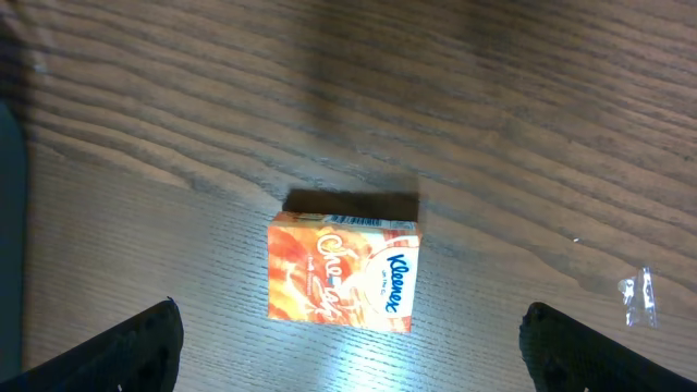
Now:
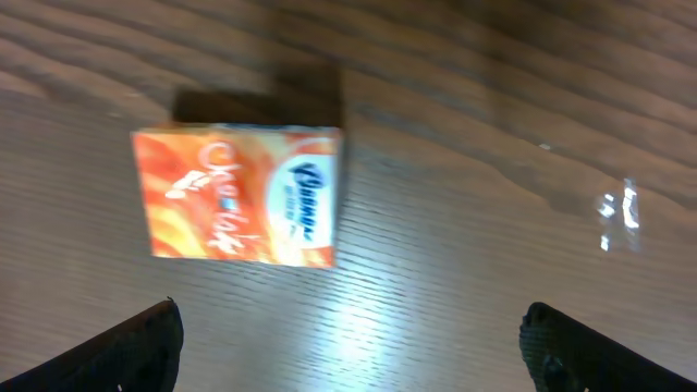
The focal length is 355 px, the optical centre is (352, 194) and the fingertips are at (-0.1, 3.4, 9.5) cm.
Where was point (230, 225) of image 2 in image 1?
[333, 298]
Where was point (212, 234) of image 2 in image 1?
[319, 304]
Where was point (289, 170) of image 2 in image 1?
[385, 259]
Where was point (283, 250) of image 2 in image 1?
[372, 319]
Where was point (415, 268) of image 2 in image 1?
[468, 333]
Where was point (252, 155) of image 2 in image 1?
[356, 245]
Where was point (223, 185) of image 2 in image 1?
[332, 267]
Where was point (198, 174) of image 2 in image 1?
[313, 258]
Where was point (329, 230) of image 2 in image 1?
[410, 304]
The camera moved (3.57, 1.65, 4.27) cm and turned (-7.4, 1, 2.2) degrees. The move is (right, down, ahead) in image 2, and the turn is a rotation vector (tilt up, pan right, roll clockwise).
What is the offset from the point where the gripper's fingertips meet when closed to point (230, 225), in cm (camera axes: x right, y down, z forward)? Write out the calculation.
In image 1: (333, 298)
Lens distortion: small
Corrected for the turn = (333, 298) rotated by (7.4, -1, -2.2) degrees = (330, 251)
Disparity in x = 330 − 230 = 100 px
Pixels from centre = 330 − 352 = -22 px
Depth = (focal length × move right − pixels from centre × move ahead) / disparity = (355 × 3.57 − (-22) × 4.27) / 100 = (1267.35 − (-93.94)) / 100 = 1361.29 / 100 = 13.6 cm
Right of the camera = (x − centre x) × depth / focal length = (230 − 352) × 13.6 / 355 = -4.7 cm
Down from the camera = (y − centre y) × depth / focal length = (225 − 194) × 13.6 / 355 = 1.2 cm
Offset = (right, down, depth) − fingertips = (-4.7, 1.2, 13.6) − (-0.1, 3.4, 9.5) = (-4.6, -2.2, 4.1) cm
Between the fingers? no
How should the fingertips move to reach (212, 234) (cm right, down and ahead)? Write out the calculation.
In image 1: (319, 304)
Lens distortion: small
Corrected for the turn = (319, 304) rotated by (7.4, -1, -2.2) degrees = (317, 257)
Disparity in x = 317 − 212 = 105 px
Pixels from centre = 317 − 352 = -35 px
Depth = (focal length × move right − pixels from centre × move ahead) / disparity = (355 × 3.57 − (-35) × 4.27) / 105 = (1267.35 − (-149.45)) / 105 = 1416.8 / 105 = 13.5 cm
Right of the camera = (x − centre x) × depth / focal length = (212 − 352) × 13.5 / 355 = -5.3 cm
Down from the camera = (y − centre y) × depth / focal length = (234 − 194) × 13.5 / 355 = 1.5 cm
Offset = (right, down, depth) − fingertips = (-5.3, 1.5, 13.5) − (-0.1, 3.4, 9.5) = (-5.2, -1.9, 4.0) cm
Between the fingers? no
